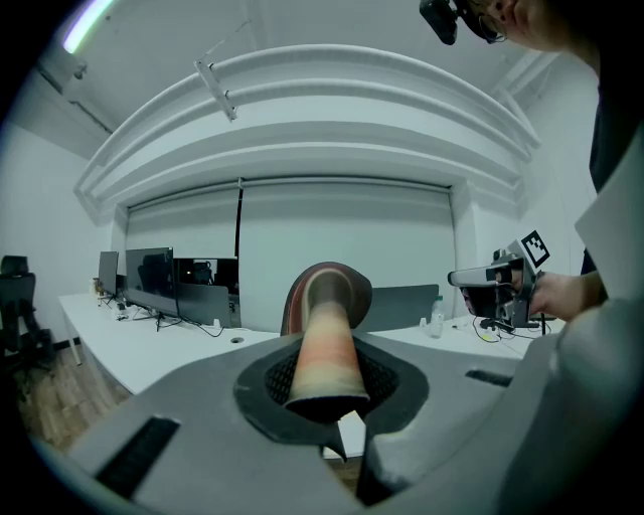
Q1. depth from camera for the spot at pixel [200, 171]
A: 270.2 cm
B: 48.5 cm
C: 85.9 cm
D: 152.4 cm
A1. C: 85.9 cm

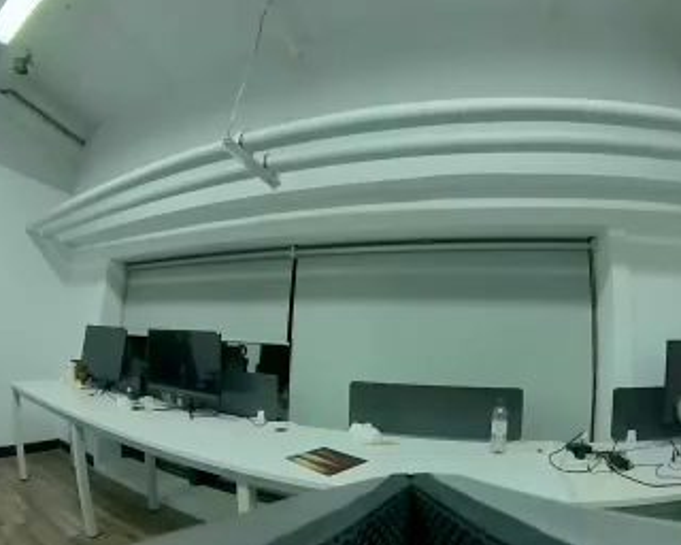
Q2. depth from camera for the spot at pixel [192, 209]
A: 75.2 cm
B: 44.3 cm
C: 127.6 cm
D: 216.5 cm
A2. D: 216.5 cm

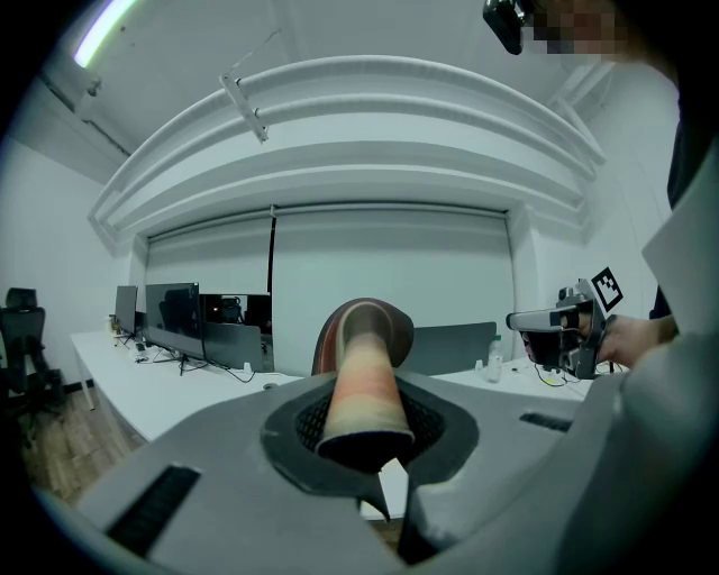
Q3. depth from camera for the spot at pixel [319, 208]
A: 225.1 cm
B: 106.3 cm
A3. B: 106.3 cm

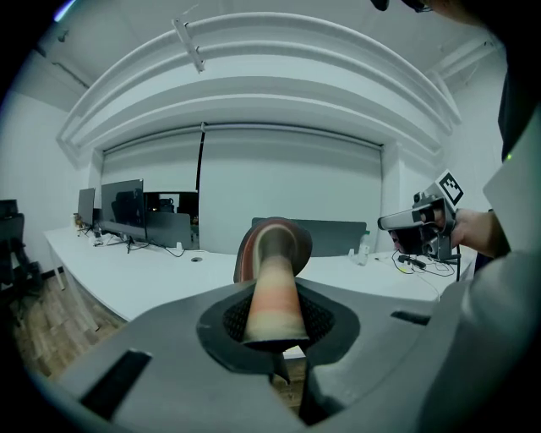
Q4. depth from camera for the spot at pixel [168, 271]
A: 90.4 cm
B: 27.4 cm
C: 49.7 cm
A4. C: 49.7 cm

